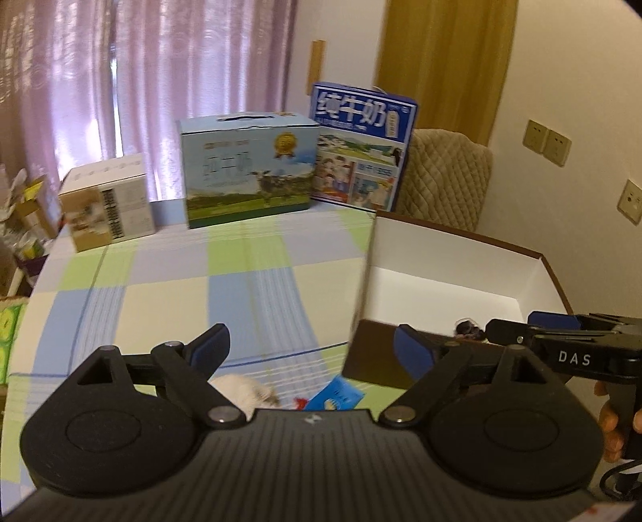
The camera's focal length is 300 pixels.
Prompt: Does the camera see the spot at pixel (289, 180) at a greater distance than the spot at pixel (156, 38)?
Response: no

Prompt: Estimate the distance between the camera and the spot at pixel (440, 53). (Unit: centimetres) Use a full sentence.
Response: Relative to the camera, the spot at pixel (440, 53) sits at a depth of 62.6 cm.

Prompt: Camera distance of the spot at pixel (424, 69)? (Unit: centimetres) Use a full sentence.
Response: The image puts the spot at pixel (424, 69) at a depth of 64.8 cm.

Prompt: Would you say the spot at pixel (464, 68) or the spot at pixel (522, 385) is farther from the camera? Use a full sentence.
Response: Seen from the camera, of the spot at pixel (464, 68) and the spot at pixel (522, 385) the further one is the spot at pixel (464, 68).

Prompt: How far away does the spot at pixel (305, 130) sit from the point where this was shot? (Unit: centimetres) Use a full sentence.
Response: The image puts the spot at pixel (305, 130) at a depth of 55.8 cm.

